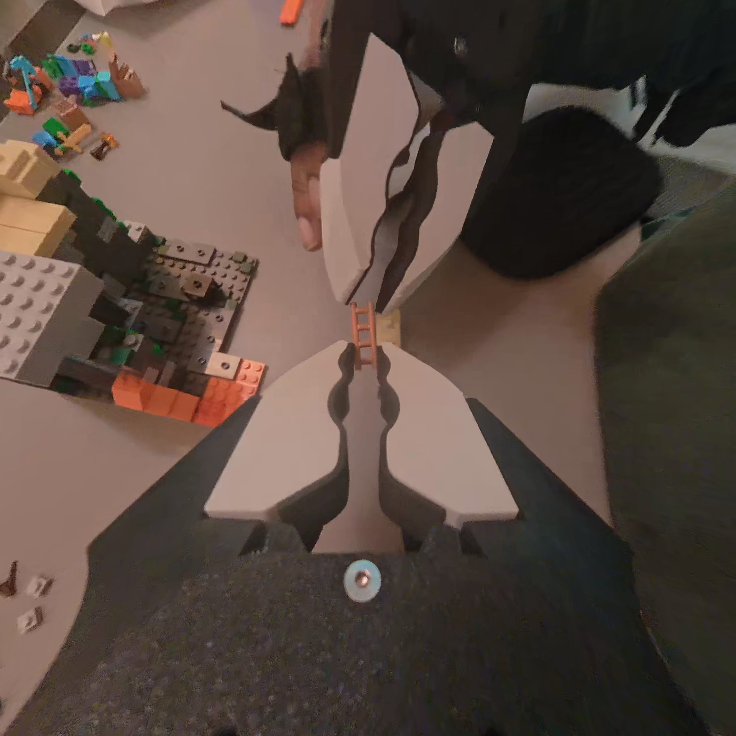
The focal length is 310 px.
What's the distance to the spot at column 51, row 138 from the camera position? [cm] Leave out the unit. Answer: 25.5
Tell me the distance between the camera and the spot at column 660, row 178. [cm] Leave out the unit. Answer: 25.4
Could you work out the distance between the spot at column 624, row 382 and the spot at column 660, row 178? [cm] Leave out the unit. Answer: 19.2
How far off is the spot at column 161, row 680 from whoever took this picture? [cm] Leave out the unit. Answer: 3.9
